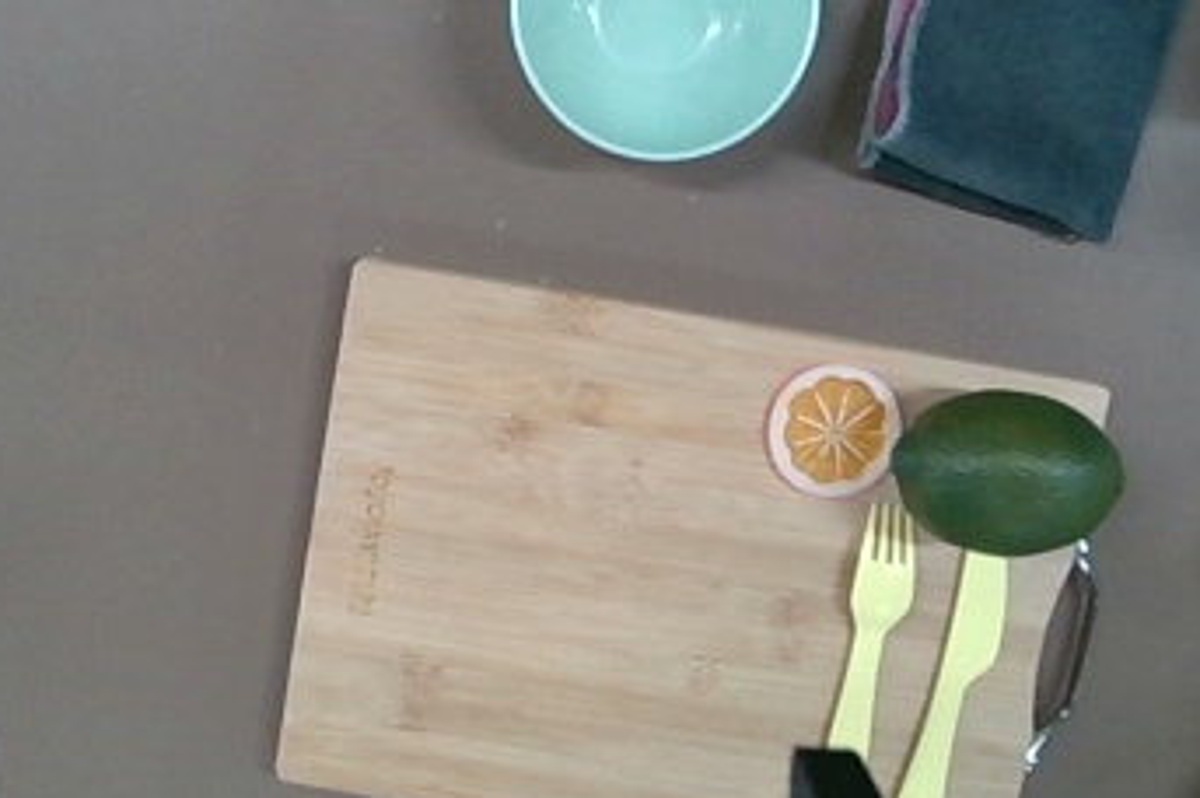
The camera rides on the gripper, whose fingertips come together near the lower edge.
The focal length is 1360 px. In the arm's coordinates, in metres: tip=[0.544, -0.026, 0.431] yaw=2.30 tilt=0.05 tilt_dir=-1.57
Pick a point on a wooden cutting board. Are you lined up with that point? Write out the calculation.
Wooden cutting board: at (572, 614)
Spot straight below the gripper: (491, 342)
Error right in the picture ~ 0.034 m
Error up in the picture ~ -0.120 m
Picture right, in the arm's axes = (cos(yaw), sin(yaw)) = (cos(2.30), sin(2.30)) = (-0.666, 0.746)
Picture up, in the arm's axes = (-sin(yaw), cos(yaw)) = (-0.746, -0.666)
Move = error right * picture right + error up * picture up = 0.034 * (-0.666, 0.746) + (-0.120) * (-0.746, -0.666) = (0.067, 0.105) m
New position = tip + move = (0.544, -0.026) + (0.067, 0.105) = (0.611, 0.079) m
Length of the move = sqrt(0.067**2 + 0.105**2) = 0.125 m
Lined up (within 0.02 m)? 0.125 >= 0.02, so no
